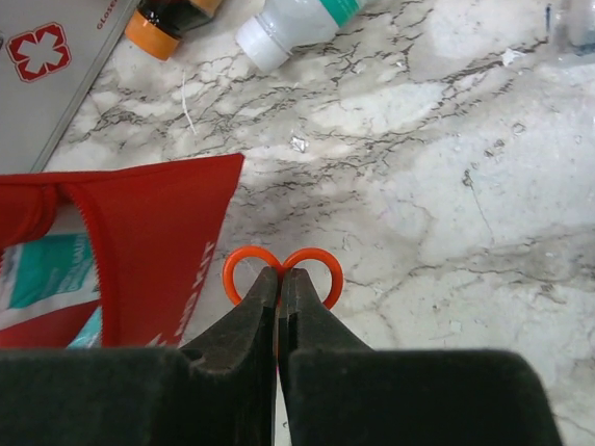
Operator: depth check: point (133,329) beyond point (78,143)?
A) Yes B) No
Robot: B
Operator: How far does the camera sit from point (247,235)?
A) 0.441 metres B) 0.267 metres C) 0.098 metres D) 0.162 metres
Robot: B
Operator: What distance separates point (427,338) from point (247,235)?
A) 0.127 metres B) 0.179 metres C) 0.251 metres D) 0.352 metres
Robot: A
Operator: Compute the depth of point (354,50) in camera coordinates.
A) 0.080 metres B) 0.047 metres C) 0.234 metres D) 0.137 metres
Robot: C
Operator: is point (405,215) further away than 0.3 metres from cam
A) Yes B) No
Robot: B
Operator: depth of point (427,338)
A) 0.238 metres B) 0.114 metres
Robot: A
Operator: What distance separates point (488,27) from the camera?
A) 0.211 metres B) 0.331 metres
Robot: A
